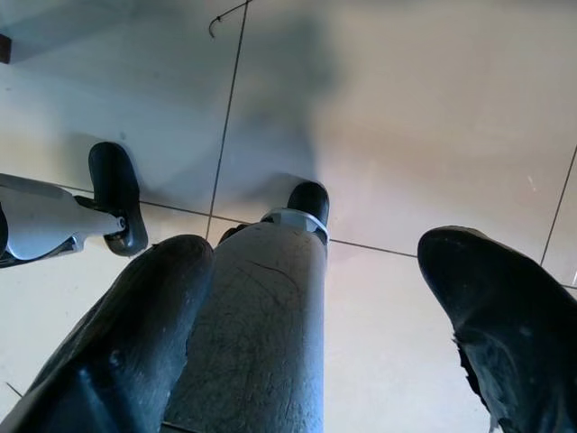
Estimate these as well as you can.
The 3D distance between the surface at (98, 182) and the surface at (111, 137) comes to 8.3 cm.
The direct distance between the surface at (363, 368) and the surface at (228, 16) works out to 65.4 cm.
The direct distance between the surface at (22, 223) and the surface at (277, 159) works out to 36.3 cm.
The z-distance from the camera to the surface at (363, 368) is 66.5 cm.
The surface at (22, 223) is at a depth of 37.2 cm.
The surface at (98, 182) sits 60.2 cm from the camera.
